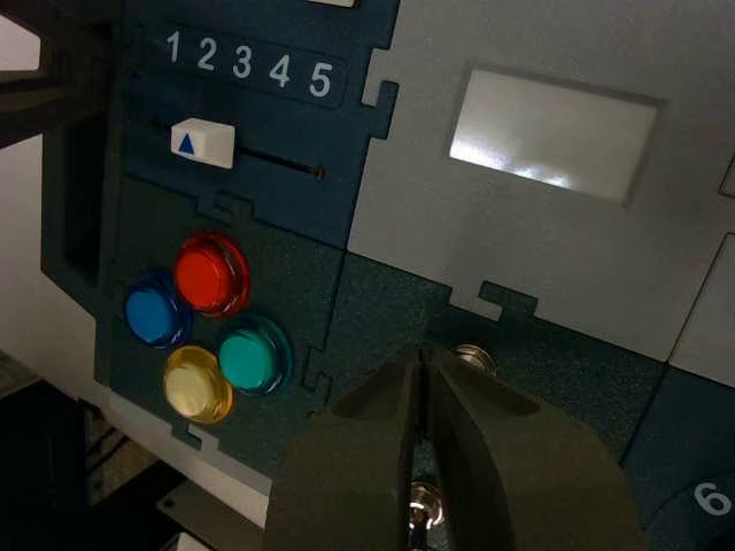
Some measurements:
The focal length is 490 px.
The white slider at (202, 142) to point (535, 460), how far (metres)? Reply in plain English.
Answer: The distance from the white slider at (202, 142) to point (535, 460) is 0.136 metres.
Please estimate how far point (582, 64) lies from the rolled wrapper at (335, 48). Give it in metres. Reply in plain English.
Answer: I can't find the rolled wrapper in this picture.
